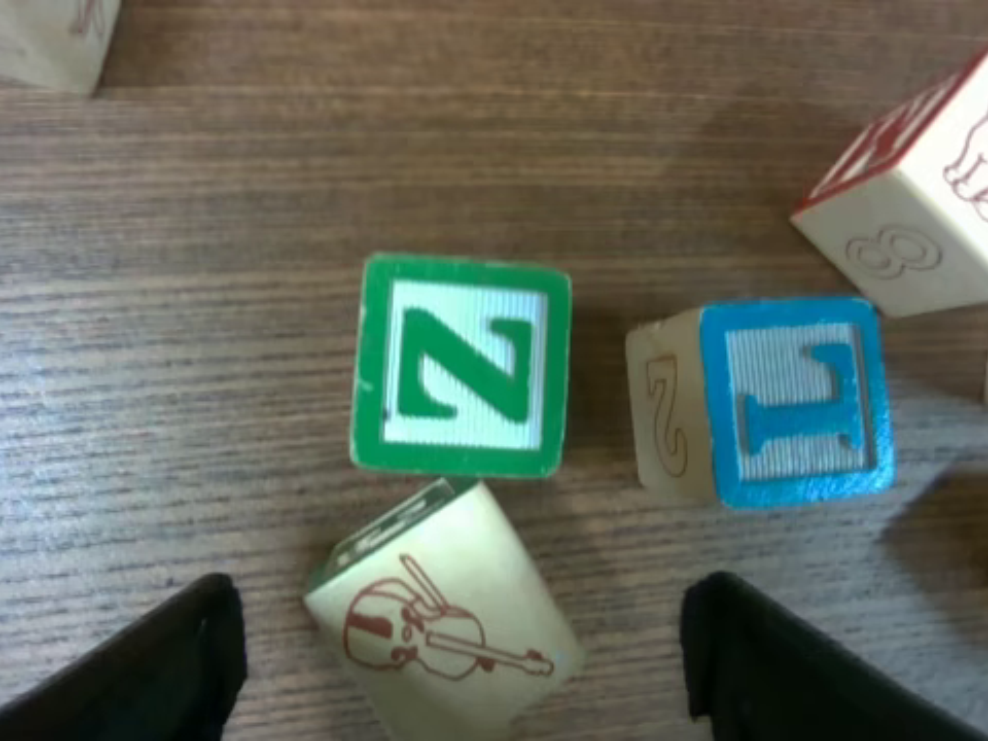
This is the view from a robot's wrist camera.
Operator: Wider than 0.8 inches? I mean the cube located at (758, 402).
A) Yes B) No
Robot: A
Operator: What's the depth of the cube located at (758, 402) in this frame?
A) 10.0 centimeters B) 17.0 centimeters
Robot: A
